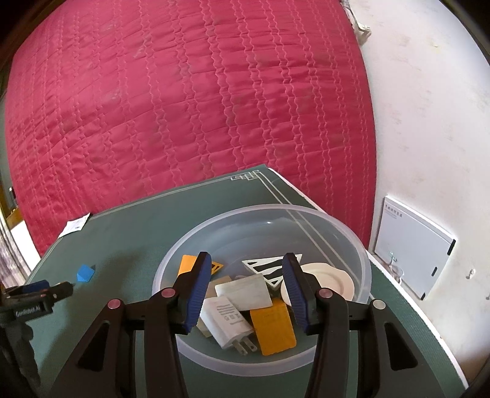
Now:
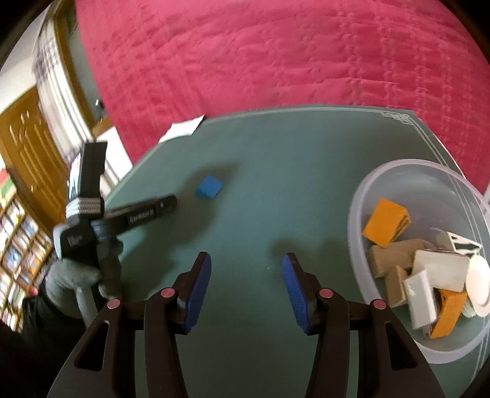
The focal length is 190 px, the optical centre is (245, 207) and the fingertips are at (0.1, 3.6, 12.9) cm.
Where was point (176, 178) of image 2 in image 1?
[69, 269]
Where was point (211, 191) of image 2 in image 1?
[86, 277]
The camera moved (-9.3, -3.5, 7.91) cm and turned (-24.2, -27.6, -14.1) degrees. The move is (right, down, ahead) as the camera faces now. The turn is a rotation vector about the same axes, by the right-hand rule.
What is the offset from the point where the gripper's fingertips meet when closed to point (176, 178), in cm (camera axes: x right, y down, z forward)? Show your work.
Same point in image 1: (69, 269)
Lens distortion: too large to triangulate
Depth: about 34.4 cm
Right of the camera: about -13.2 cm
Down from the camera: about -5.6 cm
Offset = (right, down, depth) - fingertips = (-13.2, -5.6, 34.4) - (0.1, 3.6, 12.9) = (-13.3, -9.2, 21.5) cm
Would closing now pinch that exact spot? no
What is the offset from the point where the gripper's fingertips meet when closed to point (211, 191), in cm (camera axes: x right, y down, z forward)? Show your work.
Same point in image 1: (86, 277)
Lens distortion: too large to triangulate
Depth: about 26.8 cm
Right of the camera = (x - centre x) * depth / focal length = (211 - 245) * 26.8 / 190 = -4.8 cm
Down from the camera = (y - centre y) * depth / focal length = (191 - 207) * 26.8 / 190 = -2.3 cm
Offset = (right, down, depth) - fingertips = (-4.8, -2.3, 26.8) - (0.1, 3.6, 12.9) = (-4.9, -5.9, 13.9) cm
Would closing now pinch that exact spot? no
